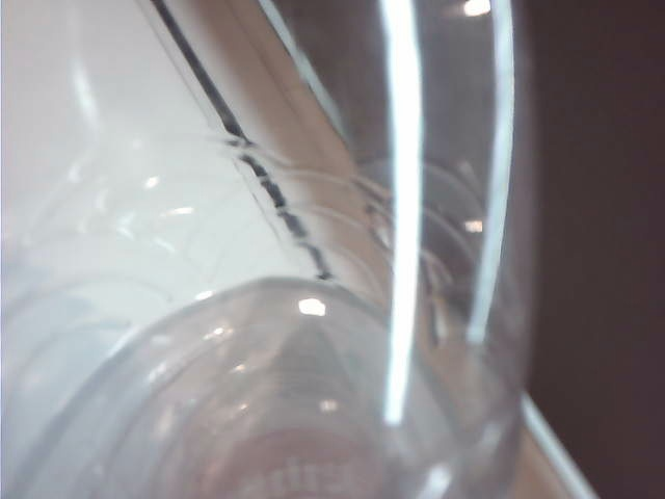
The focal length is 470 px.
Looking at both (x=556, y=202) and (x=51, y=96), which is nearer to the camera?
(x=51, y=96)

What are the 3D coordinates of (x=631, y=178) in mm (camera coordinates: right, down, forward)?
(222, -53, 360)

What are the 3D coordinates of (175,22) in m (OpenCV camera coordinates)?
(-0.130, -0.180, 0.379)

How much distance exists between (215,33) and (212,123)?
10.5 centimetres

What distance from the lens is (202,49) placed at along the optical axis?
388mm

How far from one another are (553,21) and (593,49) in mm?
38

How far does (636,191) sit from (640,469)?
258 millimetres

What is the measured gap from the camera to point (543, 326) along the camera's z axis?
0.442 metres

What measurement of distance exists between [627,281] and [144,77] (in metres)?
0.400

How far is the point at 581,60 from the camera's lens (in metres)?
0.356

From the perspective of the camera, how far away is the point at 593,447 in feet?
1.480

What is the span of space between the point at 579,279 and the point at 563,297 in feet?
0.076

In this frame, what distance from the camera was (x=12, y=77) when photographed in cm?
26.0

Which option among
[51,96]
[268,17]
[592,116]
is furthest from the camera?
[268,17]

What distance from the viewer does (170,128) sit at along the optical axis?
12.92 inches

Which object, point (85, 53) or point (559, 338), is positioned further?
point (559, 338)

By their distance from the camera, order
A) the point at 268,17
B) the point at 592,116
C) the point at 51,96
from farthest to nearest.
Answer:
the point at 268,17
the point at 592,116
the point at 51,96

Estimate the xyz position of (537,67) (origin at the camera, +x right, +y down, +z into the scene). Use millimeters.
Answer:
(158, -143, 376)

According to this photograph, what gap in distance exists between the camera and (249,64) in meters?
0.426

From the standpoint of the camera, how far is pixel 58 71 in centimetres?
28.4

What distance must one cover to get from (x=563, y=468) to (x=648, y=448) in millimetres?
92

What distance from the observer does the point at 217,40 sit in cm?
40.8
